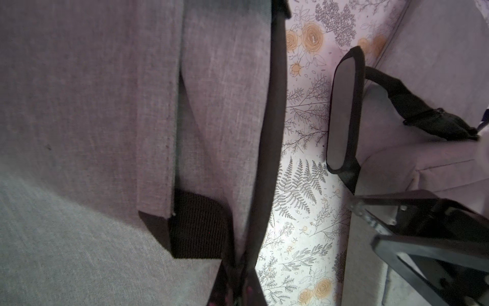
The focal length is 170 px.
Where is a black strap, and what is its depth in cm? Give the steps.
Pixel: (440, 123)
Edges: (407, 125), (423, 101)
Size in pixels = sqrt((423 - 407)^2 + (125 - 101)^2) = 29 px
Real size ≈ 4.2 cm
Depth = focal length * real size / size in pixels = 170 * 4.2 / 29 = 24.6 cm
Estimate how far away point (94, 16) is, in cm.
6.8
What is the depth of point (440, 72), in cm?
29.1
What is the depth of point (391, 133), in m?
0.280
